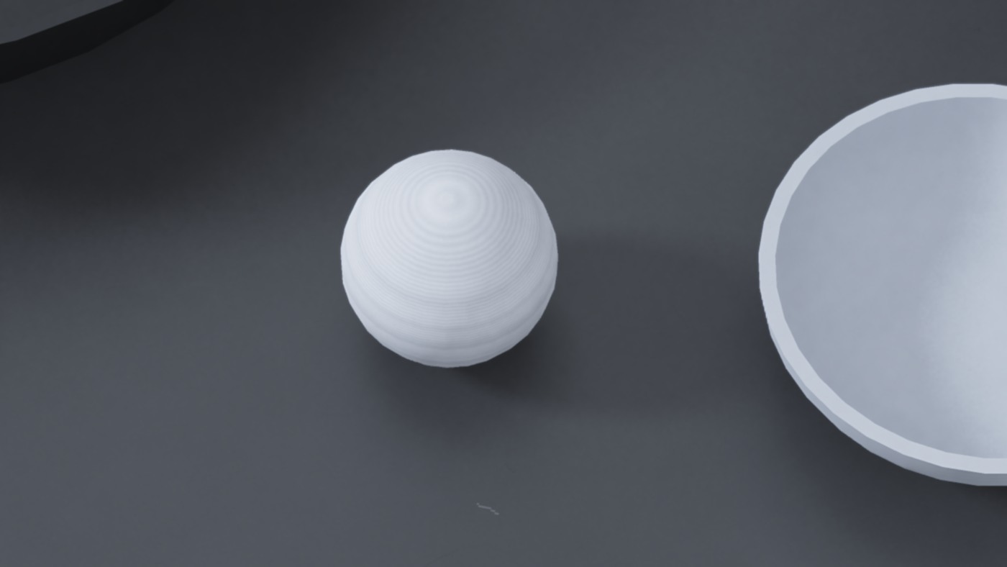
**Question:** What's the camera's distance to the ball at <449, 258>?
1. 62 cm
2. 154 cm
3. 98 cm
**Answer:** 1

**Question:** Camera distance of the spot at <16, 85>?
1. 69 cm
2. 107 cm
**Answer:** 1

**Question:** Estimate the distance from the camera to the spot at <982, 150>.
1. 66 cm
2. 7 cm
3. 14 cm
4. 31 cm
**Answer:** 1

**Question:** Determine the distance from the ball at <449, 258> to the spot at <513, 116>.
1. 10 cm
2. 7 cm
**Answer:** 2

